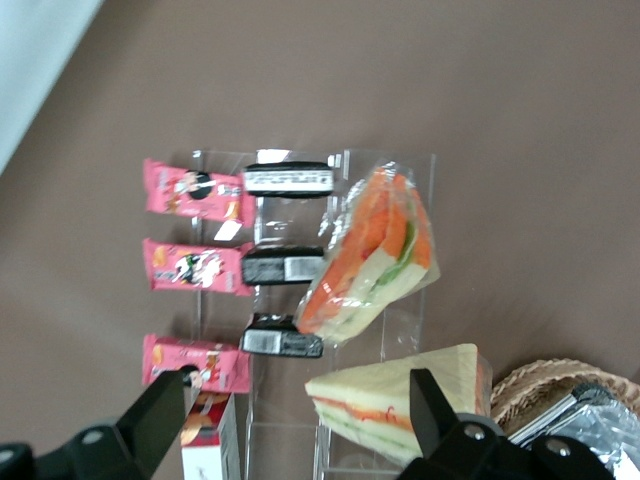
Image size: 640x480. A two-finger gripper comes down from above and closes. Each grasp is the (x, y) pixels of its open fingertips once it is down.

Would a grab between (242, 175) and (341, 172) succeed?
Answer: No

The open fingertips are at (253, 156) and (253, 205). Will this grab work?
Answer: Yes

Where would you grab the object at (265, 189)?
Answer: [[275, 150], [282, 211]]

